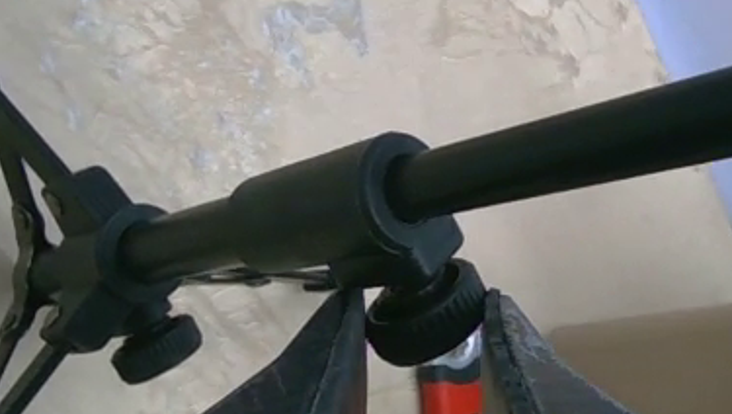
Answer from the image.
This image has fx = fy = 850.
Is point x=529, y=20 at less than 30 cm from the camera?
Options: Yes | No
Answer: No
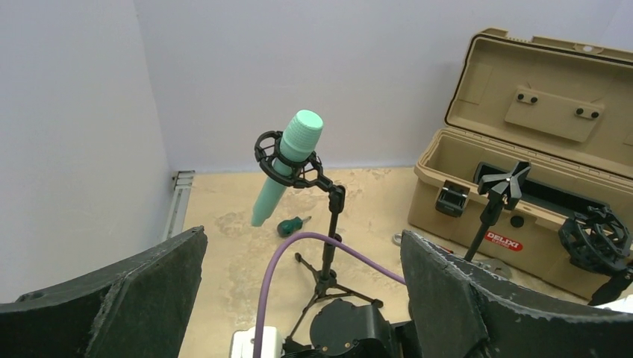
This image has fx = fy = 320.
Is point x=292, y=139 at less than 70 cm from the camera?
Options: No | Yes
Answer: Yes
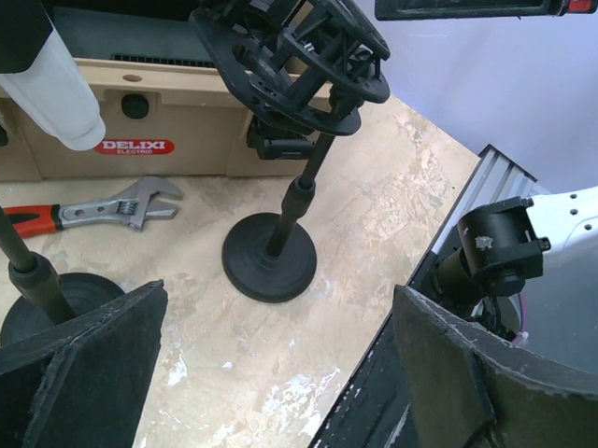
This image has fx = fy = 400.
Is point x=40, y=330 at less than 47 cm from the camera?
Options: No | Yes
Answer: Yes
